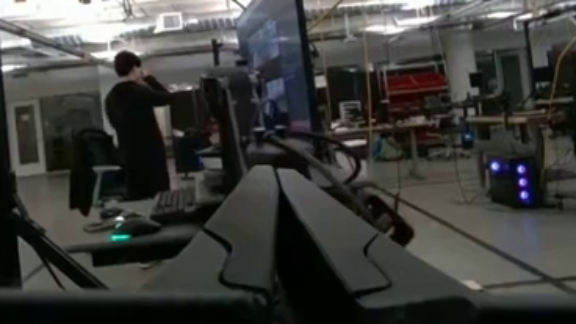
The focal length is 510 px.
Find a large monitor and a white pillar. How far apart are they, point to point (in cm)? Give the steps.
Large monitor: at (271, 32), depth: about 135.4 cm
White pillar: at (456, 39), depth: about 540.9 cm
Difference across the image: about 236.3 cm
Depth difference = 540.9 - 135.4 = 405.5 cm
Distance = sqrt(difference across the image^2 + depth difference^2) = sqrt(236.3^2 + 405.5^2) = 469.3 cm
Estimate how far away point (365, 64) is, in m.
5.288
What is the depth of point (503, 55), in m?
5.347
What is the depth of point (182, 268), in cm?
6.4
